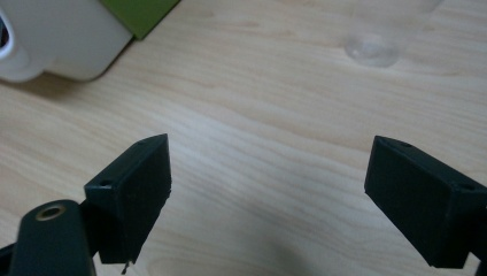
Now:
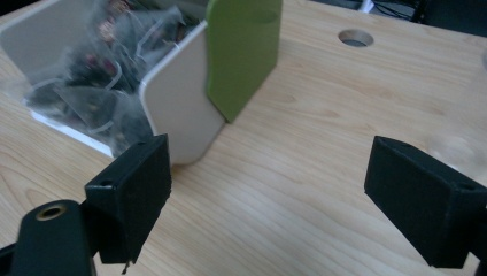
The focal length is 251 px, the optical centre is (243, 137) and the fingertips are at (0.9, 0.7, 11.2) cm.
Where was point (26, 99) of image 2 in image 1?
out of view
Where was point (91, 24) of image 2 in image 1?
out of view
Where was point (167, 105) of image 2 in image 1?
out of view
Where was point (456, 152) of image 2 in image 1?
[372, 47]
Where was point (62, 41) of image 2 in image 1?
out of view
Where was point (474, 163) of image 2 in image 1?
[387, 55]
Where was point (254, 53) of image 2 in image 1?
out of view
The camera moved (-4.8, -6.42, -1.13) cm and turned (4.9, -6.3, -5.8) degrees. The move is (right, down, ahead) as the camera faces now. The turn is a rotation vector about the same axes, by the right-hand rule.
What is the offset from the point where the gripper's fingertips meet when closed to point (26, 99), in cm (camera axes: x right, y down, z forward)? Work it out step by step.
Same point in image 1: out of view, so can't triangulate
Depth by eye ≈ 18.4 cm
Right of the camera ≈ -16.1 cm
Down from the camera ≈ -2.8 cm
From the fingertips = (right, down, depth) - fingertips = (-16.1, -2.8, 18.4) - (0.9, 0.7, 11.2) = (-17.0, -3.5, 7.2) cm
Would the fingertips close on that exact spot? no
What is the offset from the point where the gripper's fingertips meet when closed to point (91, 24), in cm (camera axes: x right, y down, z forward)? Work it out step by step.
Same point in image 1: out of view, so can't triangulate
Depth by eye ≈ 22.0 cm
Right of the camera ≈ -13.5 cm
Down from the camera ≈ -10.0 cm
From the fingertips = (right, down, depth) - fingertips = (-13.5, -10.0, 22.0) - (0.9, 0.7, 11.2) = (-14.4, -10.7, 10.8) cm
Would the fingertips close on that exact spot? no
